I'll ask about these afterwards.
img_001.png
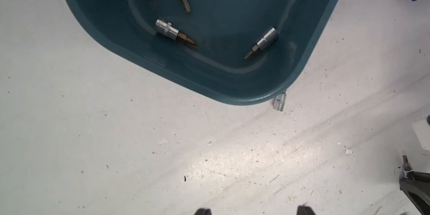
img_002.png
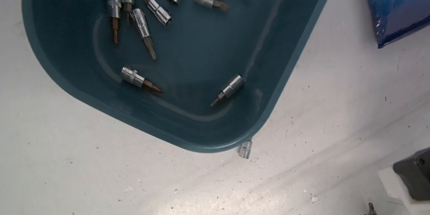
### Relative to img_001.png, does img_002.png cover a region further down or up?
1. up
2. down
1. up

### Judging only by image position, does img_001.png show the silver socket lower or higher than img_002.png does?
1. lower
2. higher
2. higher

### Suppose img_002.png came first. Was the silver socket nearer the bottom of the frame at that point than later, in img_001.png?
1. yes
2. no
1. yes

